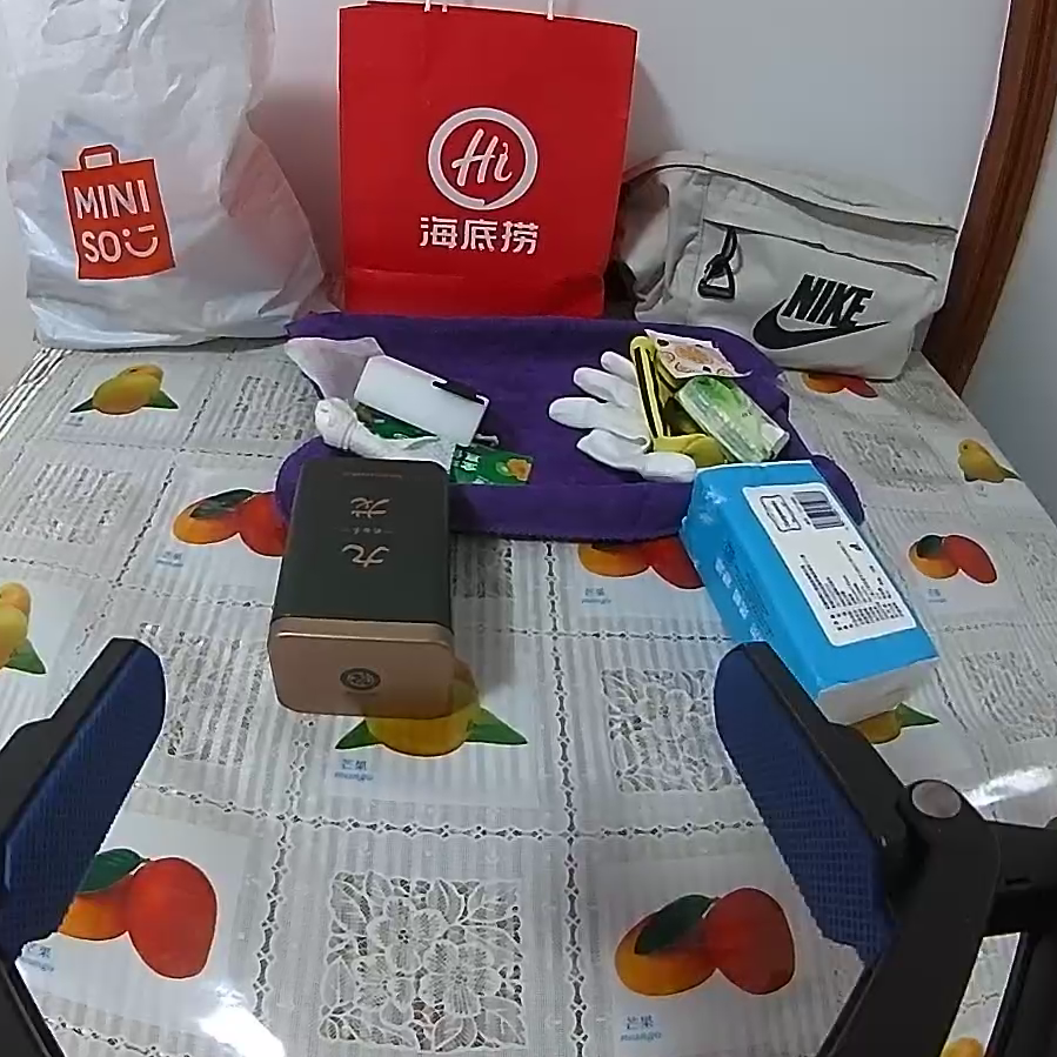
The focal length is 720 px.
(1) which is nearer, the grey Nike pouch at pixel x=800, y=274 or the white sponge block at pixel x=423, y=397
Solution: The white sponge block
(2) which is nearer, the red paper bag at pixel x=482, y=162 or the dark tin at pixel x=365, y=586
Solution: The dark tin
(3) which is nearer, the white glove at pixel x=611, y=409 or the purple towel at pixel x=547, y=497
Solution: The purple towel
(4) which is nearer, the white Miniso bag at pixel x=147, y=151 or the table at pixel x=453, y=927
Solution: The table
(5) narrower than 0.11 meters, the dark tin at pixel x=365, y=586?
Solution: Yep
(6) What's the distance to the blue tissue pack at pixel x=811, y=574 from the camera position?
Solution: Around 33.9 centimeters
